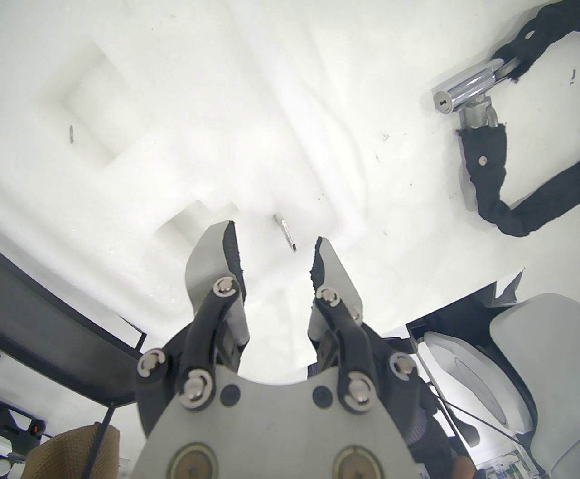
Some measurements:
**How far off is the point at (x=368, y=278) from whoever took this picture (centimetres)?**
23.4

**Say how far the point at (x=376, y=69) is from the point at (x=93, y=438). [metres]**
1.351

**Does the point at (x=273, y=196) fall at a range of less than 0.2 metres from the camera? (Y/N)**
Y

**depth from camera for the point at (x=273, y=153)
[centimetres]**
12.3

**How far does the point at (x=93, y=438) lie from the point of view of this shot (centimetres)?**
76.6

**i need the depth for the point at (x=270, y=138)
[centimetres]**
11.8

